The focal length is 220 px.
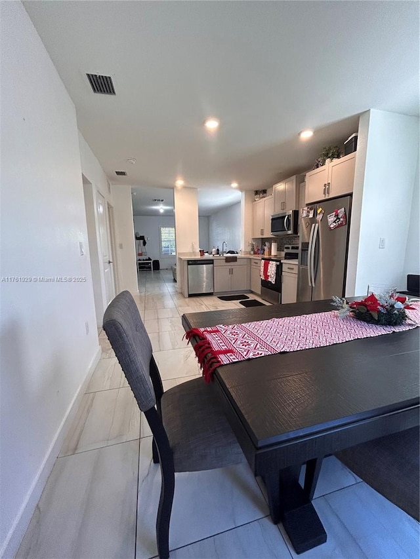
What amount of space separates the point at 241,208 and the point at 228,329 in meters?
4.95

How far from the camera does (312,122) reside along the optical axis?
2379mm

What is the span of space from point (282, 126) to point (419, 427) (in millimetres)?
2771

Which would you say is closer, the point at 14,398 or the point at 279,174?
the point at 14,398

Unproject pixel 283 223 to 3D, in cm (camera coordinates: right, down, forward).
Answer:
(134, -102, 405)

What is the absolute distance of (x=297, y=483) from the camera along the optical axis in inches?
40.0

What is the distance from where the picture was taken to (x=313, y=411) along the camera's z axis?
0.58 metres

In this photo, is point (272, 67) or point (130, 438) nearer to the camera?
point (130, 438)

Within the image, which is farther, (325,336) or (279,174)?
(279,174)

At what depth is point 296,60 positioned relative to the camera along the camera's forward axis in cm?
156

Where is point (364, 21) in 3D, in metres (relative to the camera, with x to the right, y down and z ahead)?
(0.90, -1.50, 1.28)

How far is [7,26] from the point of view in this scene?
1068 mm

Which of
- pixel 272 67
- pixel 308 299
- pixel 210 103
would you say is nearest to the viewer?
pixel 272 67

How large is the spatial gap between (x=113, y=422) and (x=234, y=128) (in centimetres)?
298

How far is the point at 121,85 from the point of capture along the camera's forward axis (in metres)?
1.78

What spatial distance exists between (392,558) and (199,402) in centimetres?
90

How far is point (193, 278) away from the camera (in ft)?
16.0

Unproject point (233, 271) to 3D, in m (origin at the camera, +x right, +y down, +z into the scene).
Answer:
(0.55, -0.18, 5.11)

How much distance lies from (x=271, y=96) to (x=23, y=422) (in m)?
2.81

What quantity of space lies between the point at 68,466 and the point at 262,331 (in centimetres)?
129

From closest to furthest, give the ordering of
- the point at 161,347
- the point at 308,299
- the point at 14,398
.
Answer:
the point at 14,398
the point at 161,347
the point at 308,299

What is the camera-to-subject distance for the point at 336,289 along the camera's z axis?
271cm

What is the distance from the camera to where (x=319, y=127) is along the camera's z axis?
2484 millimetres
